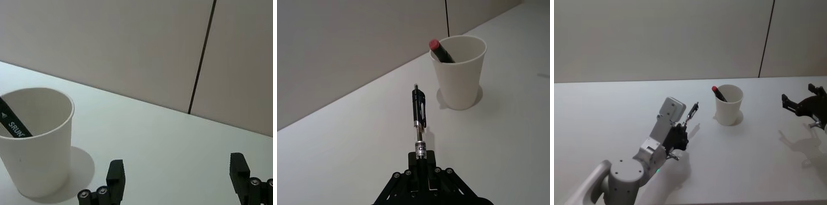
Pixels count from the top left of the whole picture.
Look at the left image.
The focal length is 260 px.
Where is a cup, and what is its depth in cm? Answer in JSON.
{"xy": [29, 140], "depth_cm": 24.3}
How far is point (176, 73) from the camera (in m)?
0.458
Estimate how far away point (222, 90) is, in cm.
45.1
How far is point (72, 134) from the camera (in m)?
0.414
